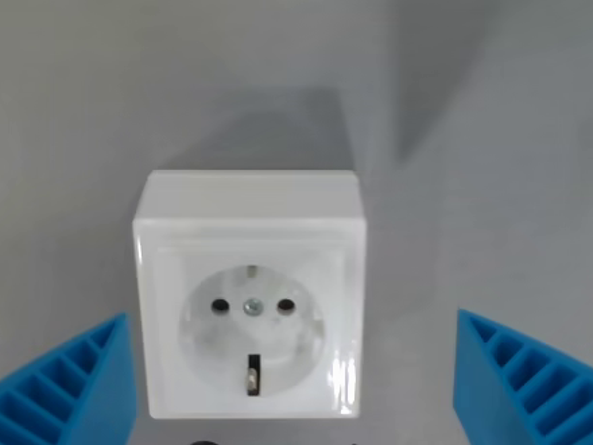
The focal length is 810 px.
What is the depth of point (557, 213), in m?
0.26
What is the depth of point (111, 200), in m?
0.26
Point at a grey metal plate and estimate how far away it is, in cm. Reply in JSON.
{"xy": [534, 138], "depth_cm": 24.8}
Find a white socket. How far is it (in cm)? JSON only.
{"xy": [250, 256], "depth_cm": 21.3}
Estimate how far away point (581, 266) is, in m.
0.27
